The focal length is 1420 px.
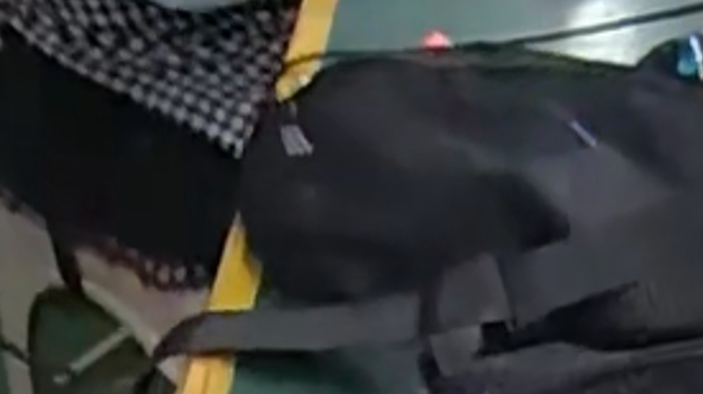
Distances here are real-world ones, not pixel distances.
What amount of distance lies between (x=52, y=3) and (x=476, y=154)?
422mm

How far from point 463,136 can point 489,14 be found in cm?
29.5

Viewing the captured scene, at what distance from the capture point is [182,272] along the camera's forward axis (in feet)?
3.55

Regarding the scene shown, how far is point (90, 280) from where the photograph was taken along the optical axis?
1.16 m

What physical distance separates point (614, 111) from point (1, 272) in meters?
0.88

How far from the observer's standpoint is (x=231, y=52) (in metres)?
0.97

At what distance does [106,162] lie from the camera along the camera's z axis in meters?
1.04

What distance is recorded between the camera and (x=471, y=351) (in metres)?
0.53

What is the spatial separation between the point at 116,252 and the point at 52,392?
0.36 metres

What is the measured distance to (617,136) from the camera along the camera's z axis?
1.831 feet

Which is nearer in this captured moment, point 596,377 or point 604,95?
point 596,377

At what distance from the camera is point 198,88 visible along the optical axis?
3.175 feet

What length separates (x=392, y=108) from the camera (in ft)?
2.11

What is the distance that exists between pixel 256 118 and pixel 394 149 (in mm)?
303

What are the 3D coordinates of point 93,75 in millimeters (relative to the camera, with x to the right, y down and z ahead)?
(-173, -82, 989)

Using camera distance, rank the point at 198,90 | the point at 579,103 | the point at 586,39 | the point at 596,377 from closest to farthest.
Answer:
the point at 596,377
the point at 579,103
the point at 586,39
the point at 198,90

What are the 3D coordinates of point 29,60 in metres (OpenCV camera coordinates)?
(-0.219, -0.093, 1.008)

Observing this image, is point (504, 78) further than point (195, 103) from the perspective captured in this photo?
No

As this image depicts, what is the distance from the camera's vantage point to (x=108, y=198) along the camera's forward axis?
41.83 inches

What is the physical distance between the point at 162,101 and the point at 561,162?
472 mm

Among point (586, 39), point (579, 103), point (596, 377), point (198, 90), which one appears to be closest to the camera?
point (596, 377)

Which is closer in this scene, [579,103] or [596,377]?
[596,377]

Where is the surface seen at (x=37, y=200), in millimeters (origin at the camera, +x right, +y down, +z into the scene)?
(-239, 4, 1120)
